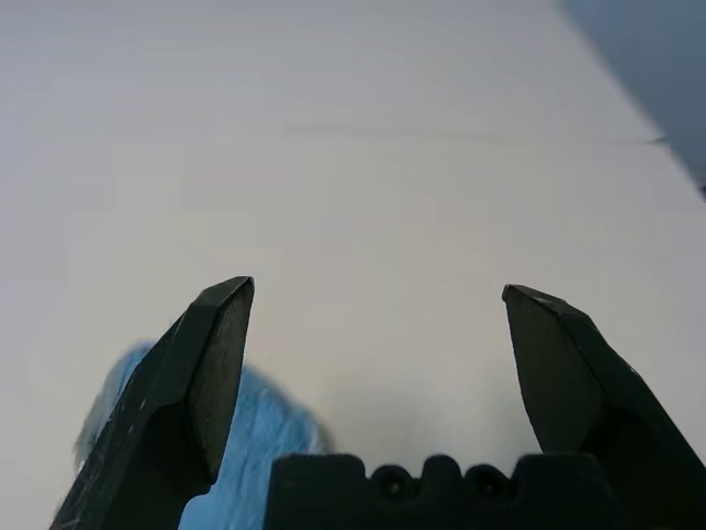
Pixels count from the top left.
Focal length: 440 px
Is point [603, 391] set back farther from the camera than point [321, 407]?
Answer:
no
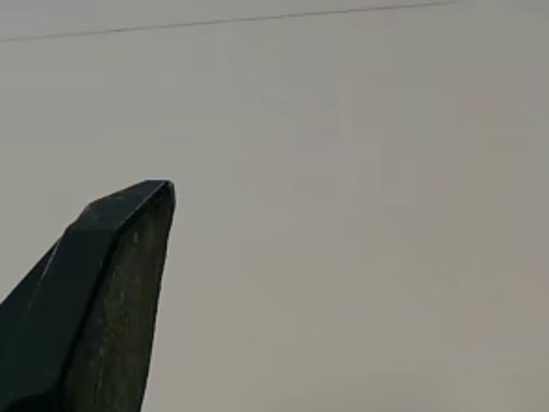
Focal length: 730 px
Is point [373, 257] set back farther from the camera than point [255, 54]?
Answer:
no
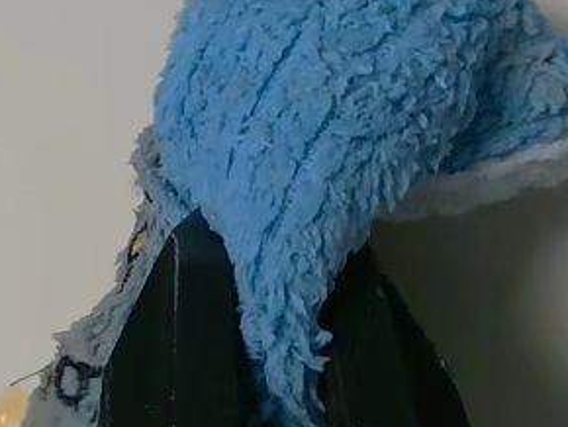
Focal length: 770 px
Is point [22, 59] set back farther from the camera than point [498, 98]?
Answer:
yes
